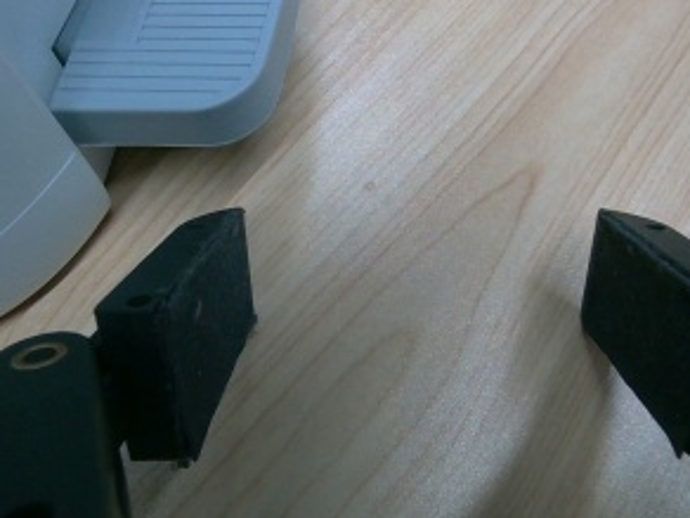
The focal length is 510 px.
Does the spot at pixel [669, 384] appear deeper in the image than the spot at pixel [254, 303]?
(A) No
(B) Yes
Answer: (A) No
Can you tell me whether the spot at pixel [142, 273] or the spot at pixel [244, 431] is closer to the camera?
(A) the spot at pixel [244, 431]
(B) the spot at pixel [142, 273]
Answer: (B) the spot at pixel [142, 273]
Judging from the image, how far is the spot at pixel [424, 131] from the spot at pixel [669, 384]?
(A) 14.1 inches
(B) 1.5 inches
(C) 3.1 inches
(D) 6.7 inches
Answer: (C) 3.1 inches
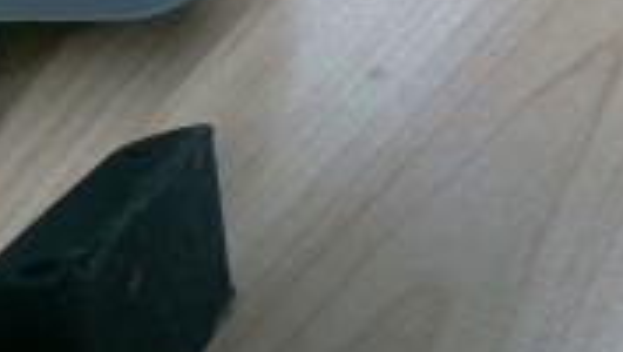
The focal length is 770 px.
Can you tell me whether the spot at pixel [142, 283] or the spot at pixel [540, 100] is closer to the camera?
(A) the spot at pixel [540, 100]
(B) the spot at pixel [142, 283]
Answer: (B) the spot at pixel [142, 283]
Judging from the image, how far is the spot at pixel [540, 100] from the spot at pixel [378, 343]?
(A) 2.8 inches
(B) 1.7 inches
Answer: (B) 1.7 inches
